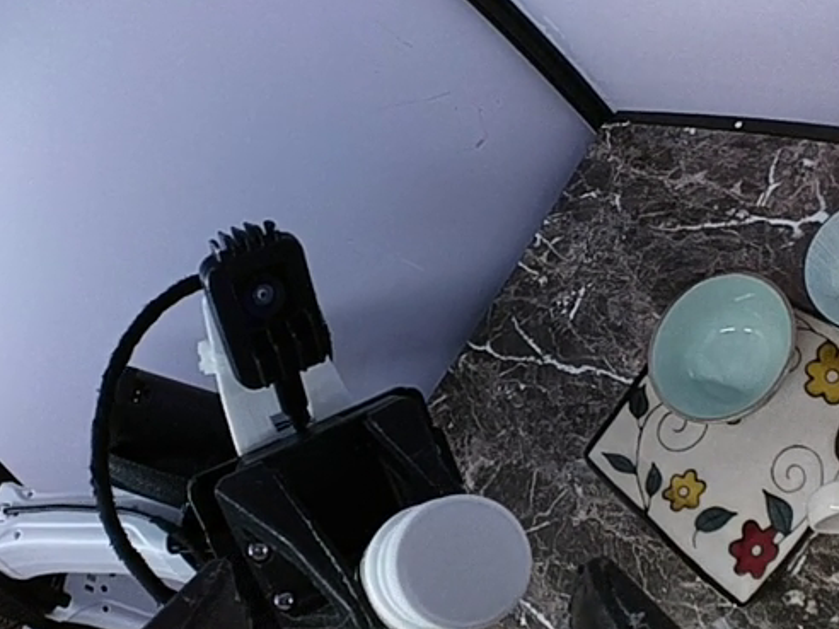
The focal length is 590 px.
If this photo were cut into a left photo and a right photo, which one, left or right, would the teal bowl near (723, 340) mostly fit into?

right

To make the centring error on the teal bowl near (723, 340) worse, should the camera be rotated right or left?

left

